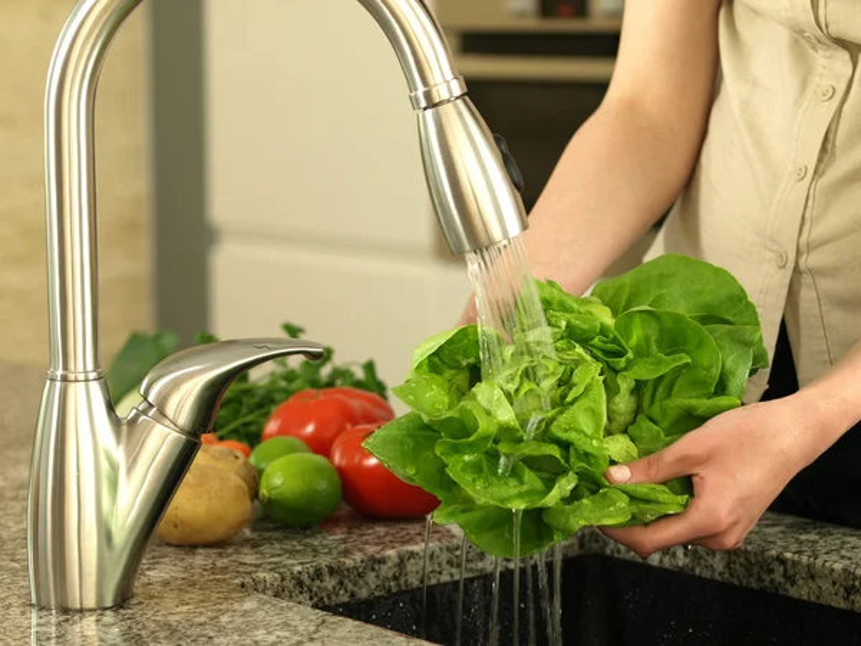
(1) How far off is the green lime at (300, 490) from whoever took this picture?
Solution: 1.68 m
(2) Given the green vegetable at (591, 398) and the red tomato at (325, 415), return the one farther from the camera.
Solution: the red tomato
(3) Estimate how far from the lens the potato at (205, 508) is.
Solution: 1.62 m
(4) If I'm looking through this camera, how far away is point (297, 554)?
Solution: 1.64 m
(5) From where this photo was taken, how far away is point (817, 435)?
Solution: 1.55 m
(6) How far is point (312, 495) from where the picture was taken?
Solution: 1.68 m
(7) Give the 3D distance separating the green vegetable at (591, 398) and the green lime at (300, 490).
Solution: 0.29 m
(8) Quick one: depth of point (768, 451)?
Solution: 1.52 m
